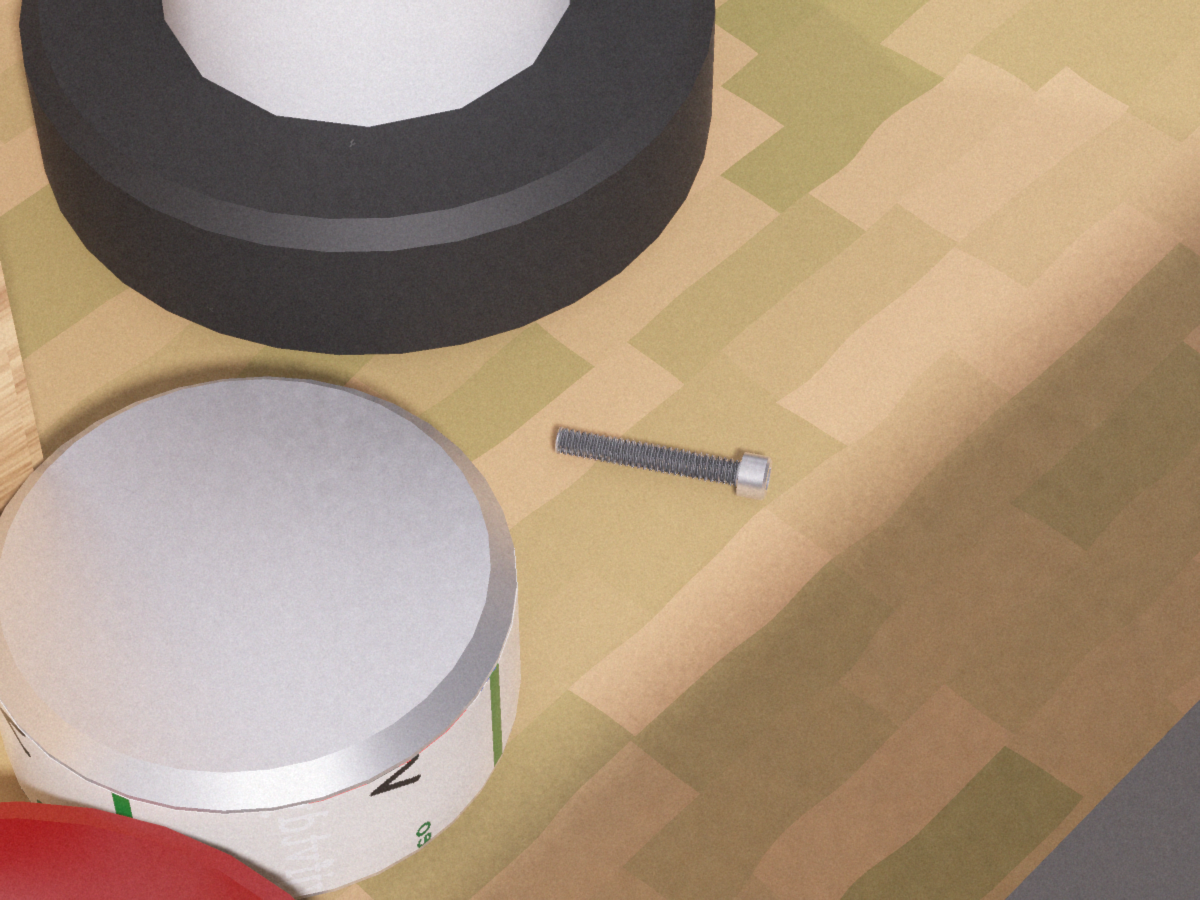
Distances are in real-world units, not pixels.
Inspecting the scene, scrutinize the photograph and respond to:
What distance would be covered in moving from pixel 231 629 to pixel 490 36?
0.12 metres

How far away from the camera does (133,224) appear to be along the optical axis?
0.56 m

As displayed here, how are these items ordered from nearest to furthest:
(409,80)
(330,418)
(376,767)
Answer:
1. (376,767)
2. (330,418)
3. (409,80)

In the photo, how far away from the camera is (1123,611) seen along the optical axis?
1.747 ft

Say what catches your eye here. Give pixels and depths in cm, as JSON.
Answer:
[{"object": "can", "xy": [261, 626], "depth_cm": 48.7}]

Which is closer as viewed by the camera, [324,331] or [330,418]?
[330,418]

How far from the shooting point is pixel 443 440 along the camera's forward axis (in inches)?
20.23

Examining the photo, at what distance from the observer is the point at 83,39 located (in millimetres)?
570

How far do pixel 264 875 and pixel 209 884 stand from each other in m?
0.02

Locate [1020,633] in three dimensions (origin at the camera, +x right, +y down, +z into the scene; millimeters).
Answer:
(70, 31, 529)

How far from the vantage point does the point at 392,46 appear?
1.781ft

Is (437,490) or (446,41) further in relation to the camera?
(446,41)

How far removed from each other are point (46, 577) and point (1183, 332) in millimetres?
211

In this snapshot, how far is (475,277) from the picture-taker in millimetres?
553

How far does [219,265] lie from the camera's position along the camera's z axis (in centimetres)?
55.2

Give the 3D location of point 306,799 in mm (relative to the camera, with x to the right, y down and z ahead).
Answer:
(-44, 52, 472)

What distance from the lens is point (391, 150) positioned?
0.55 meters

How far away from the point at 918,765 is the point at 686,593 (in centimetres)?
5.1
